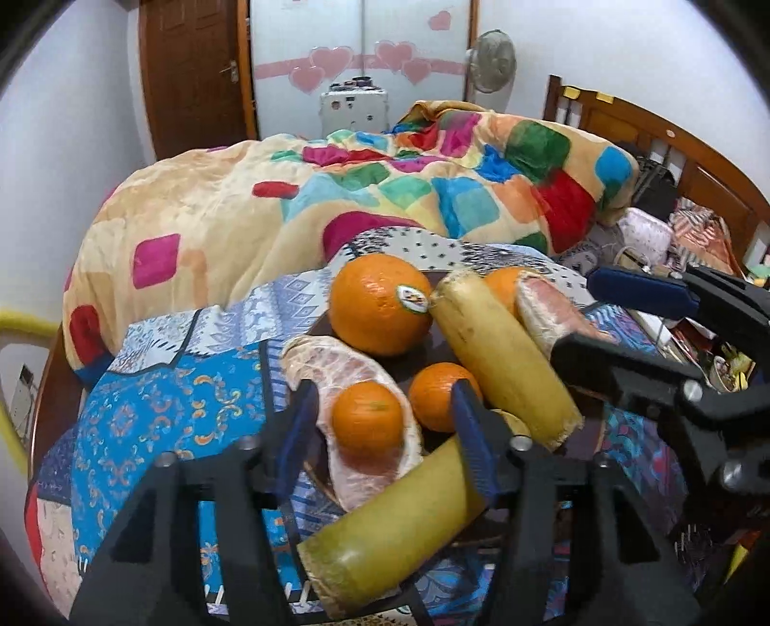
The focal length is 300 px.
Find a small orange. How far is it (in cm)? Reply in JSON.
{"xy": [431, 385], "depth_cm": 13.4}
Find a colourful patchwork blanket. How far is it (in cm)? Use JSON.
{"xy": [201, 227], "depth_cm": 36.1}
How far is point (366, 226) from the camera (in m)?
0.335
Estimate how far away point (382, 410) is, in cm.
11.2
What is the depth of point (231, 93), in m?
1.554
